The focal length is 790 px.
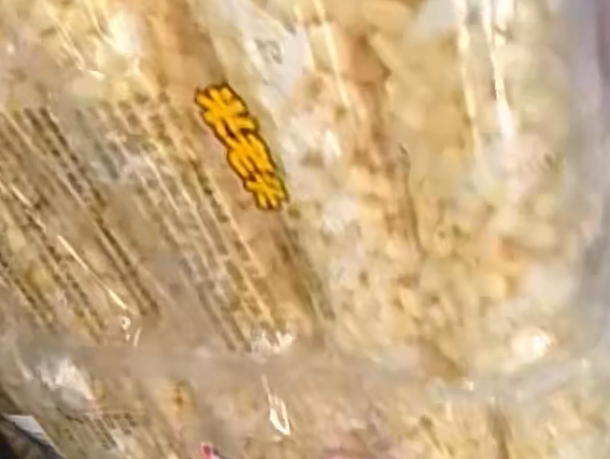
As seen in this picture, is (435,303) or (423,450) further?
(423,450)

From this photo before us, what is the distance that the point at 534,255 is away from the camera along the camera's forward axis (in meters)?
0.135

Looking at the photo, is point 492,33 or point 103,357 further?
point 103,357

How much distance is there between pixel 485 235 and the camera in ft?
0.440

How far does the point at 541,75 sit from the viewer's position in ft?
0.401

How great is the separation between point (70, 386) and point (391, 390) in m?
0.118

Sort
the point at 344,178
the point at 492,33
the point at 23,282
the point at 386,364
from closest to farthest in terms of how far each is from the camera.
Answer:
1. the point at 492,33
2. the point at 344,178
3. the point at 386,364
4. the point at 23,282

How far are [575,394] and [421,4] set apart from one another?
3.32 inches

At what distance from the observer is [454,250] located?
0.464ft

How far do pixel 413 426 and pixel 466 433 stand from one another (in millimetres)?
12

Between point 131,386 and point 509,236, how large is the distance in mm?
138

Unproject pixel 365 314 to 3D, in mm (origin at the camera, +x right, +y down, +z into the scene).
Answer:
(12, 17, 161)

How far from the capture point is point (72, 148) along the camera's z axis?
165 millimetres

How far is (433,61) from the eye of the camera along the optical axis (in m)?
0.121

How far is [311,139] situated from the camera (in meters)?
0.139

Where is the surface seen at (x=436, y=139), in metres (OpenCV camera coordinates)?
(0.021, -0.014, 0.129)

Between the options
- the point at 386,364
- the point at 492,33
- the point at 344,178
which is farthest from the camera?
the point at 386,364

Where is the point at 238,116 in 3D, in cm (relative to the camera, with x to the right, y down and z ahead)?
(-1.1, -1.9, 13.9)

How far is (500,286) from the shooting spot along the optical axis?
13.8cm

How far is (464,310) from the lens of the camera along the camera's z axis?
148 millimetres

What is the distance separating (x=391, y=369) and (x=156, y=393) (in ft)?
0.299

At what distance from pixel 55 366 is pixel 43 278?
0.144ft

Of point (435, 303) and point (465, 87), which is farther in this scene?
point (435, 303)
